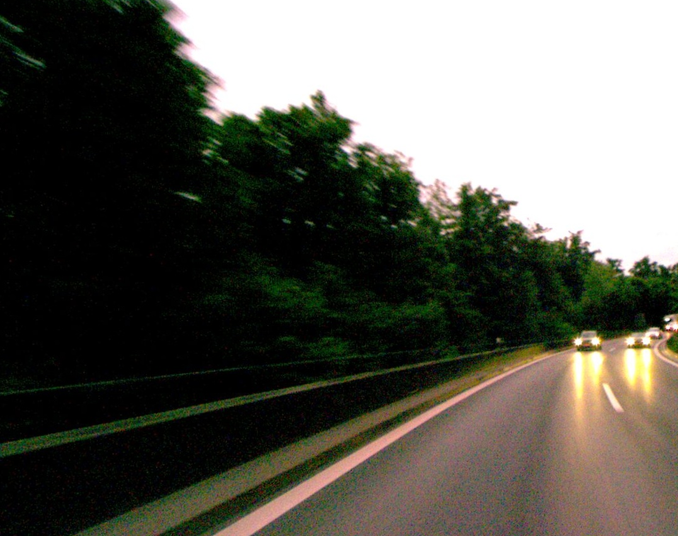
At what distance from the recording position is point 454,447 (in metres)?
8.35

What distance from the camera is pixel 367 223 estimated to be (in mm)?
40372

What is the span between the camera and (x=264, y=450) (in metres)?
7.46

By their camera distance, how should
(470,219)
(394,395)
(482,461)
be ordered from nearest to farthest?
(482,461) → (394,395) → (470,219)

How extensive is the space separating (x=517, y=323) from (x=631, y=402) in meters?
50.5

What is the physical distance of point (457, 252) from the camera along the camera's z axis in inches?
2236

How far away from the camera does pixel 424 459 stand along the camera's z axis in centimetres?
761

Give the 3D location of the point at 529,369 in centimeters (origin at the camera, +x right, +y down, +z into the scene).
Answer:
(847, 449, 2493)

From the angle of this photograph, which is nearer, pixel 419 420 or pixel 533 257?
pixel 419 420

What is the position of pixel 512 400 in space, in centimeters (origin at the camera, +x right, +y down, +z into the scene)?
(423, 327, 1377)

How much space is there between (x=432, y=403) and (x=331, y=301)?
10.7 m

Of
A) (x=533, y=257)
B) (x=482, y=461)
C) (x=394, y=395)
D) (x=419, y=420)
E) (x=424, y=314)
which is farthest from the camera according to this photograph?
(x=533, y=257)

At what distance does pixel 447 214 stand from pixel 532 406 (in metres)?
55.2

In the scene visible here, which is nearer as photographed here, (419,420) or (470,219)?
(419,420)

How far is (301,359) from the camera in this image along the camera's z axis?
19085 mm

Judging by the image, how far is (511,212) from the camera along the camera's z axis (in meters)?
69.3

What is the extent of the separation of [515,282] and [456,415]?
169 ft

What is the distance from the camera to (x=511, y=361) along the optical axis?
94.2ft

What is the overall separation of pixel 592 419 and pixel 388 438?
13.0ft

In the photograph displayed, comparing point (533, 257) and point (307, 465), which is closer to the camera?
point (307, 465)

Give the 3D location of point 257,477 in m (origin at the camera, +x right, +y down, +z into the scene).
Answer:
(-0.91, 2.41, 7.01)

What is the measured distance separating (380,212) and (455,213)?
14.5m

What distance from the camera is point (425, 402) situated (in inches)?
518
